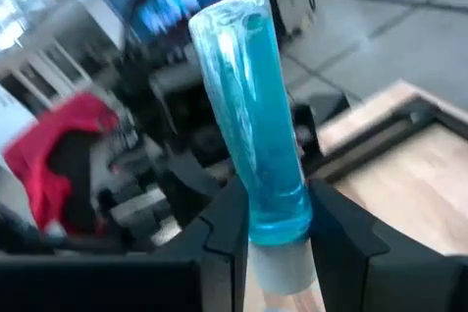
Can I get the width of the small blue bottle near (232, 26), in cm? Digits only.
2

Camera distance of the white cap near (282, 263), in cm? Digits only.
10

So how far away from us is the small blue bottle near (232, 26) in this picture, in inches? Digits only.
3

